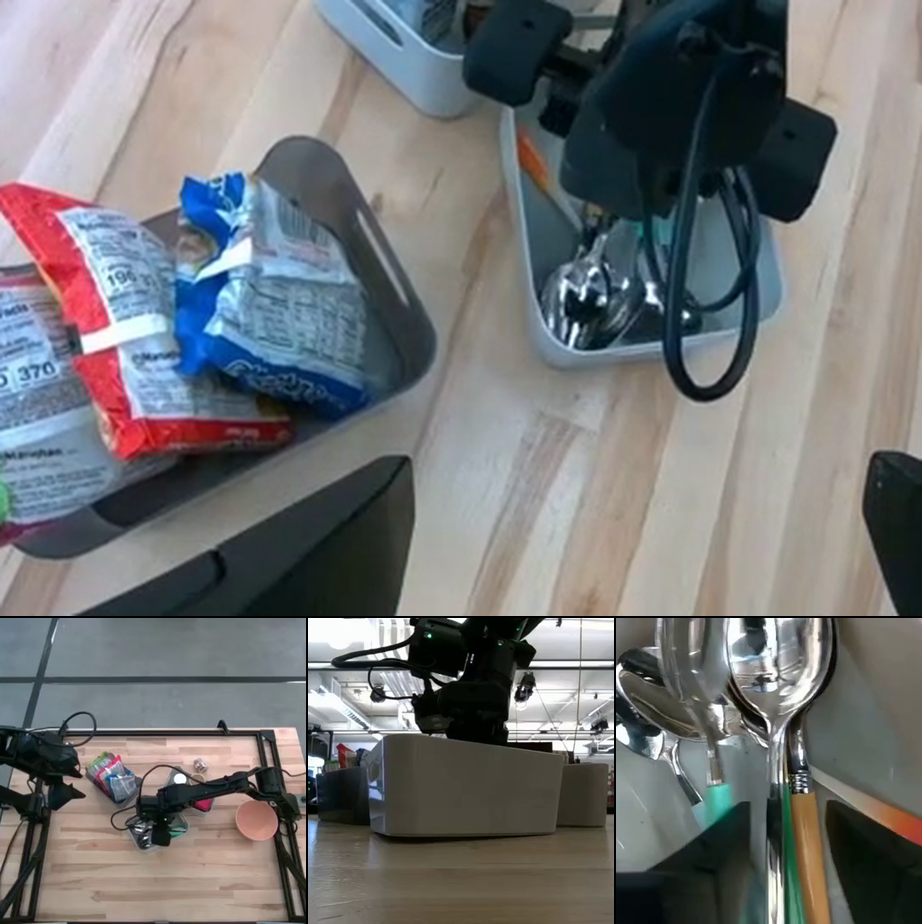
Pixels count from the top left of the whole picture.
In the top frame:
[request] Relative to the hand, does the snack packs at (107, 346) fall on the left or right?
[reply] left
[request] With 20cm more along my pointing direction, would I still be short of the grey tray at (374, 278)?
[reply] yes
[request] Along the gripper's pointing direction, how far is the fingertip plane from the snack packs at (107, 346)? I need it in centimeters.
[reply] approx. 17.2cm
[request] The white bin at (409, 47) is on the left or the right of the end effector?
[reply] left
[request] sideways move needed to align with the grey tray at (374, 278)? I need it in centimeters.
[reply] left 12.0cm
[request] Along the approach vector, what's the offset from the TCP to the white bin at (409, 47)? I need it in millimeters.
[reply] approx. 346mm
